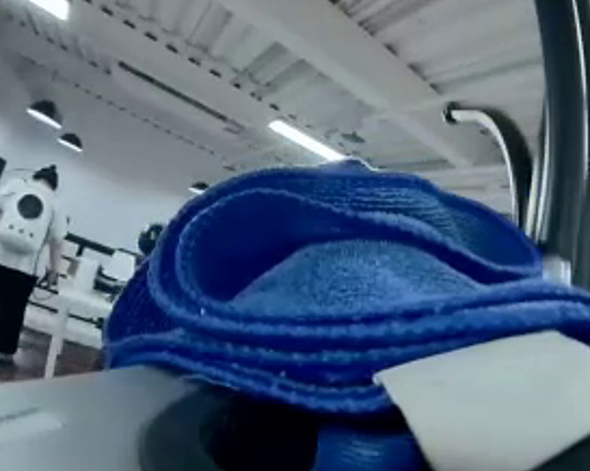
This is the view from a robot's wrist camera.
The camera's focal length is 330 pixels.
Estimate how far pixel <485, 42> lies from pixel <515, 89> in the physical scene.
A) 0.23 meters
B) 0.11 meters
C) 0.48 meters
Answer:
C)
Looking at this photo, what's the depth of pixel <158, 27>?
A) 21.09 meters
B) 10.29 meters
C) 2.45 meters
D) 5.02 meters
Answer:
C)
Which sits further from the lens, pixel <346, 42> or pixel <158, 55>?
A) pixel <346, 42>
B) pixel <158, 55>
Answer:
B)
So how far away from us is pixel <485, 42> in this picture?
A) 1.37 meters
B) 0.68 meters
C) 1.95 meters
D) 0.97 meters
Answer:
A)
Compute the depth of pixel <515, 89> in camera coordinates.
A) 1.63 meters
B) 3.36 meters
Answer:
A)
Pixel <502, 184> vs pixel <530, 27>: is the first one farther from the camera?
A) No
B) Yes
Answer:
B)
Could you tell me how far apart pixel <346, 42> and pixel <158, 55> really are?
A) 2.10 meters
B) 3.57 meters
Answer:
A)
